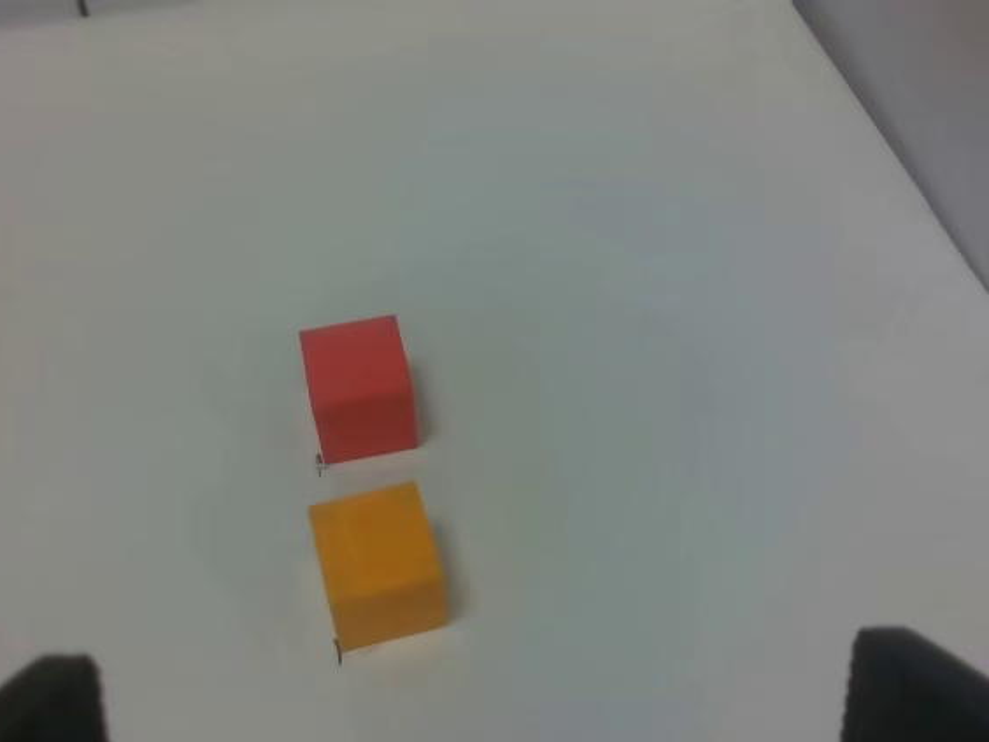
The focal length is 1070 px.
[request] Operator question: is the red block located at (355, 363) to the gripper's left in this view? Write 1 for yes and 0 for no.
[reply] 1
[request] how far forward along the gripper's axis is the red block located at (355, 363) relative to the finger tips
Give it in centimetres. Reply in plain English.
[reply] The approach depth from the fingertips to the red block located at (355, 363) is about 30.2 cm.
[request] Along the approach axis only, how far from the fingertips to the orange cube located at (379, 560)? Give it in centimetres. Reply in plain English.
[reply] To be level with the orange cube located at (379, 560), the gripper must still advance 22.6 cm.
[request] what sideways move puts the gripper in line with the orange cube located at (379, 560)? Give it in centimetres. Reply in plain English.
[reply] The TCP must translate sideways to align with the orange cube located at (379, 560), by 1.4 cm to the left.
